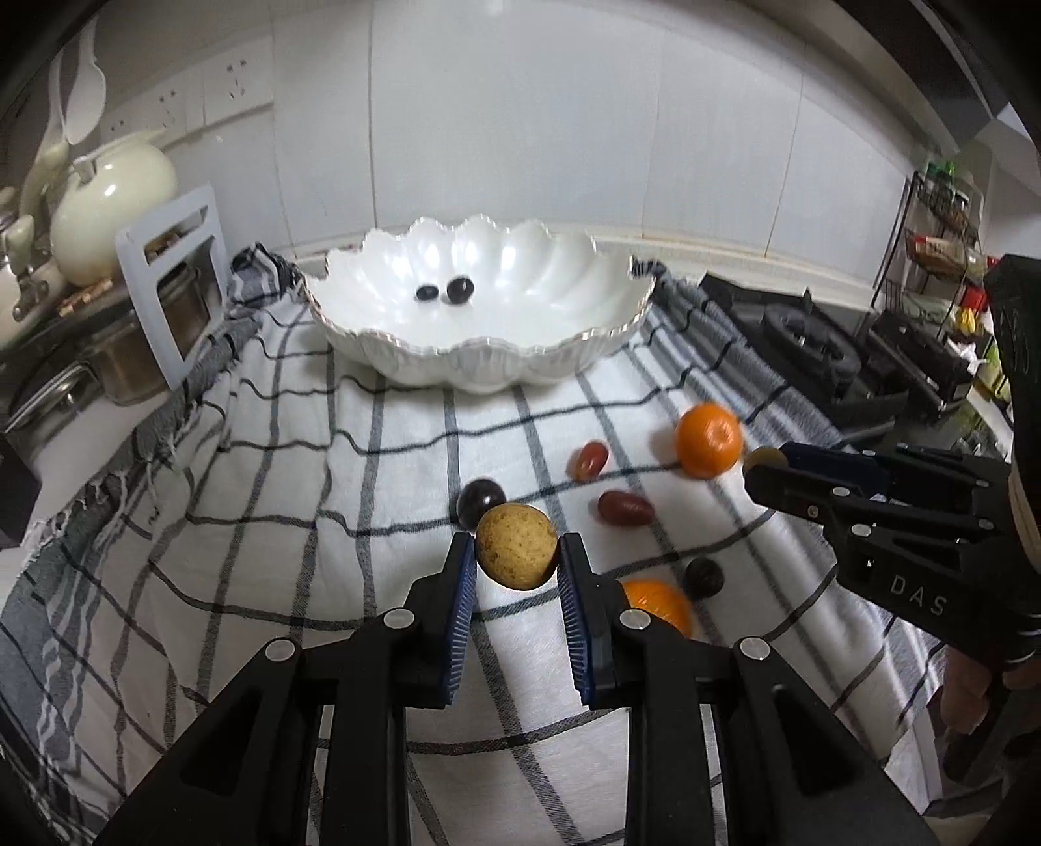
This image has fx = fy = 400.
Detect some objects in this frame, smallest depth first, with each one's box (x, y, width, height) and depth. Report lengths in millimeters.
- dark round fruit: [682, 557, 43, 44]; 180 mm
- dark round fruit: [456, 478, 51, 53]; 199 mm
- red date: [597, 490, 58, 36]; 210 mm
- red date: [571, 441, 38, 41]; 232 mm
- dark round fruit: [446, 276, 28, 29]; 358 mm
- white scalloped bowl: [304, 216, 350, 178]; 371 mm

